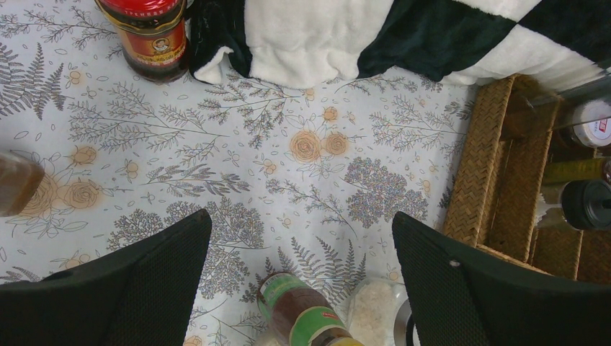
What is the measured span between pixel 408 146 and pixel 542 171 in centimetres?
17.7

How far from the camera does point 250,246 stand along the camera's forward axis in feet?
1.129

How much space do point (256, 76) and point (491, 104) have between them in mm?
318

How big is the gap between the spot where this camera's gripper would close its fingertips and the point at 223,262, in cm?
21.7

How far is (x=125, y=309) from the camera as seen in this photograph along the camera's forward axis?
78 mm

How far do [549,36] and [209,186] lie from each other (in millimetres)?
404

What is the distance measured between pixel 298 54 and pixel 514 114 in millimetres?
301

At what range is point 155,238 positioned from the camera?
105 mm

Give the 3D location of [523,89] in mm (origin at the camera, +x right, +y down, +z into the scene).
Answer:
(293, -118, 415)

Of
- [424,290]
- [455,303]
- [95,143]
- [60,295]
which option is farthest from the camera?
[95,143]

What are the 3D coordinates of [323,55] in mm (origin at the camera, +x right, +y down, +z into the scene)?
(19, -143, 364)

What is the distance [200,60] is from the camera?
316 mm

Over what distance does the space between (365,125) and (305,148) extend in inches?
3.54

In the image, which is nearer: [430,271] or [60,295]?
[60,295]

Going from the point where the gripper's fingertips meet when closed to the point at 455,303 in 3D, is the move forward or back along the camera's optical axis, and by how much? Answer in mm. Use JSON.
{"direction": "back", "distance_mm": 61}

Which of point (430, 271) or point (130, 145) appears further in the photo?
point (130, 145)

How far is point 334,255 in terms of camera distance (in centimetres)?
37.2

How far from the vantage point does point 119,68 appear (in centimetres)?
32.6

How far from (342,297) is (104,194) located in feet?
0.926

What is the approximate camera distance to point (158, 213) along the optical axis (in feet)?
1.050

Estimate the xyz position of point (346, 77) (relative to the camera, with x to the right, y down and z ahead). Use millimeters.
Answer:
(50, -126, 395)

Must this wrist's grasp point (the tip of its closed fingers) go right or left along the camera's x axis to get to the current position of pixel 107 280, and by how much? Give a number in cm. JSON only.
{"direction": "left", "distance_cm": 4.4}

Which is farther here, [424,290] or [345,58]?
[345,58]

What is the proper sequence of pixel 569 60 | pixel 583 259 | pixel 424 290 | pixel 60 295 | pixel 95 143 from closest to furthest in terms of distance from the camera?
pixel 60 295
pixel 424 290
pixel 95 143
pixel 569 60
pixel 583 259

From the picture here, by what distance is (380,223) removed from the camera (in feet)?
1.300

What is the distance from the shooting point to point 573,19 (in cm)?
31.7

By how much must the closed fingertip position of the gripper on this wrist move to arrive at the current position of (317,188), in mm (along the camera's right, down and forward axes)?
(15, -4, 227)
